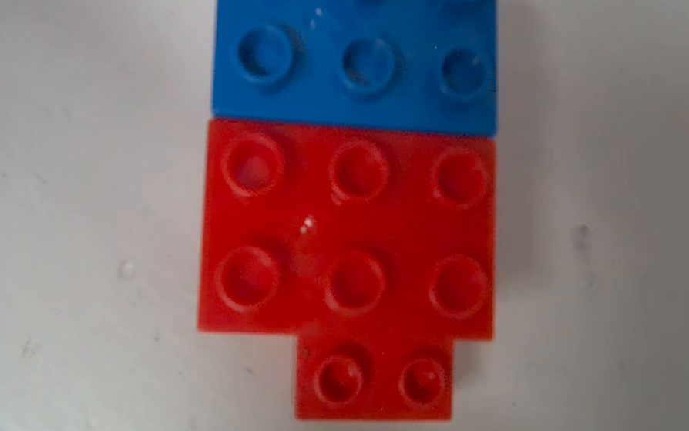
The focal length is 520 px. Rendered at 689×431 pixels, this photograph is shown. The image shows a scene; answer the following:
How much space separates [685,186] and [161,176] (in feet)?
0.386

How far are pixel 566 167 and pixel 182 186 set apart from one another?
0.275 feet

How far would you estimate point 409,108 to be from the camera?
85 millimetres

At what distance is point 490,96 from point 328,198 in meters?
0.031

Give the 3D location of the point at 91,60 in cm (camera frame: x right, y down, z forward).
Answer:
(-4.9, -2.7, 10.4)

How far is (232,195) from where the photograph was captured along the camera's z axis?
3.13 inches

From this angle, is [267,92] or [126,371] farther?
[126,371]

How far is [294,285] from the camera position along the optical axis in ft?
0.261

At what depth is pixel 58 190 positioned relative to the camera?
102mm

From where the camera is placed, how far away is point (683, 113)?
0.406 ft

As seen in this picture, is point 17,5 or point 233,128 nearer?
point 233,128

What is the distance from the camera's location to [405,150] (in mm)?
84

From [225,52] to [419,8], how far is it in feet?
0.105

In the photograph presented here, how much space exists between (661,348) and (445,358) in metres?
0.068

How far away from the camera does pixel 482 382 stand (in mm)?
114

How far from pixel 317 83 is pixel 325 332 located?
3.6cm

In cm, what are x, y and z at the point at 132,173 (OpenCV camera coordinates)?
(-4.2, -0.7, 10.4)

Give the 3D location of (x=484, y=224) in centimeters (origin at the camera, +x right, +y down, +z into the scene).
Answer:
(2.3, 0.2, 8.4)

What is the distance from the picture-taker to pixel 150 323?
10.4 cm

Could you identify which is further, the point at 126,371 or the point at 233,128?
the point at 126,371

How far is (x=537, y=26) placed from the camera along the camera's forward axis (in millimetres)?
119
